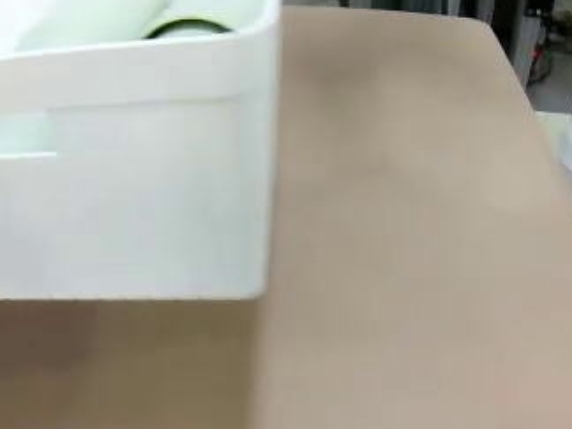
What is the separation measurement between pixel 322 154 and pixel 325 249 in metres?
0.144

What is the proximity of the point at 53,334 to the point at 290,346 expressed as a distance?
0.638 ft

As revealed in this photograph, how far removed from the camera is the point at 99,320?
0.508 meters

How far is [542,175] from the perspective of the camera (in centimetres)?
67.5

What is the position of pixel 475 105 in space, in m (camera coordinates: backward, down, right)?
(-0.778, -0.139, 0.239)

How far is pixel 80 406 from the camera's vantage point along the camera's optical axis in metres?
0.444

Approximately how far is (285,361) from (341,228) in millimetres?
160

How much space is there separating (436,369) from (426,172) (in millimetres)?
249

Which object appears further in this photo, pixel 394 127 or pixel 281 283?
pixel 394 127

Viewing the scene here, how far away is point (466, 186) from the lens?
656 millimetres

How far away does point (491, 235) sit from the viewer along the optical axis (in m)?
0.599

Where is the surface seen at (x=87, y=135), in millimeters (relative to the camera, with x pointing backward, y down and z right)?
(-237, -31, -76)

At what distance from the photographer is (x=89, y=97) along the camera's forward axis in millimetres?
224

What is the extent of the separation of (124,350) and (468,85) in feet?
1.858

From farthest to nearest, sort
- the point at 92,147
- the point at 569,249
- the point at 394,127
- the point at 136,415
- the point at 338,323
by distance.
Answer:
the point at 394,127 → the point at 569,249 → the point at 338,323 → the point at 136,415 → the point at 92,147

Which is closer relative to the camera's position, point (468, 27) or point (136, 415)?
point (136, 415)

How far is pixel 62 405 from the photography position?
445 millimetres

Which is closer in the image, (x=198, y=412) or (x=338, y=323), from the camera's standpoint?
(x=198, y=412)

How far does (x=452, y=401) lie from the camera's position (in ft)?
1.512

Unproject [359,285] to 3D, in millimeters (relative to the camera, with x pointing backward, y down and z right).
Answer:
(-546, 60, 63)

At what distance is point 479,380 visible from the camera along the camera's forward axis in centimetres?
47.6

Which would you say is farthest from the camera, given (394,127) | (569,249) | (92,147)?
(394,127)

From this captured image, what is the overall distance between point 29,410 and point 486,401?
34.9cm
